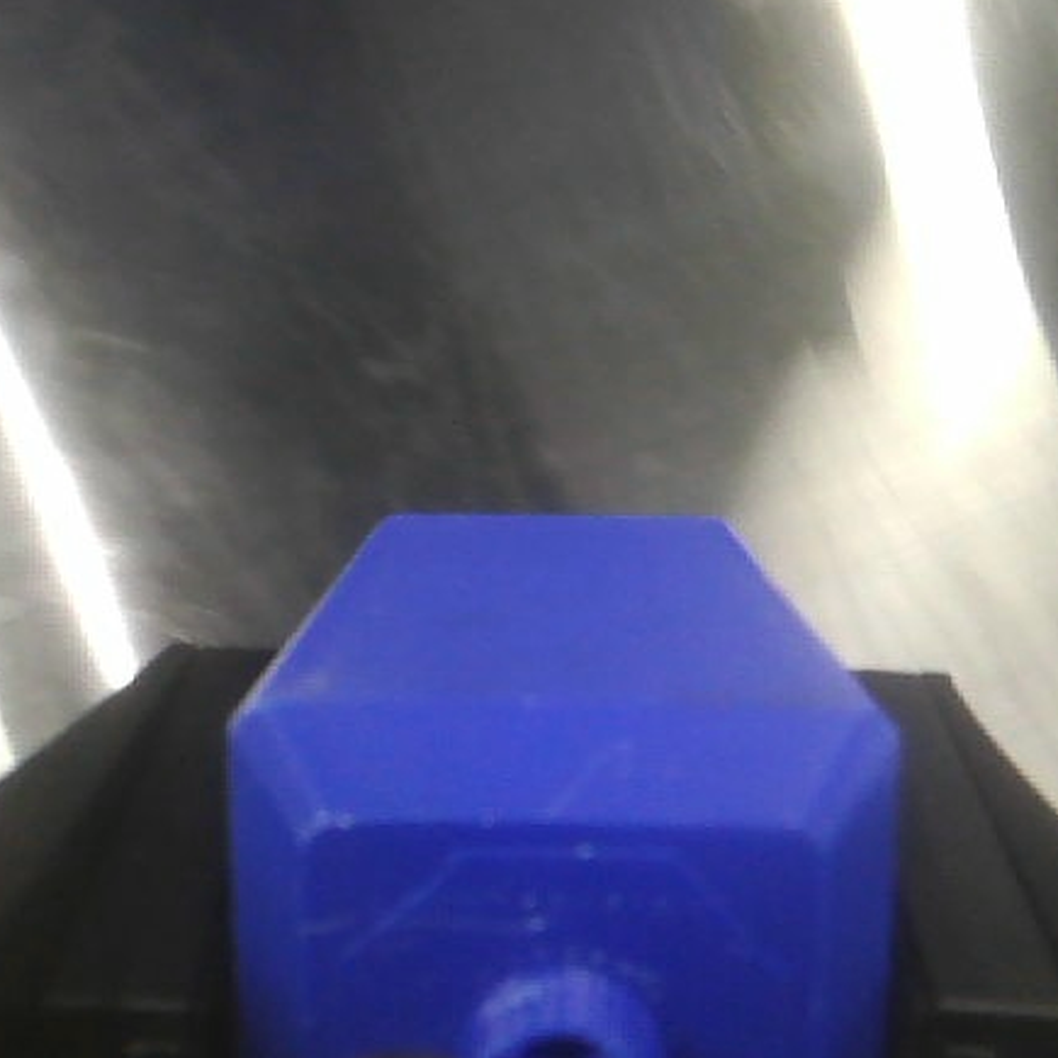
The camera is 25.8 centimeters above the table.
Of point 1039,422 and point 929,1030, point 929,1030 is higher.
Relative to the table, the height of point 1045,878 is 17.4 centimeters.
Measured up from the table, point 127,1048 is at 18.0 centimeters.
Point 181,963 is 17.7 centimeters above the table.
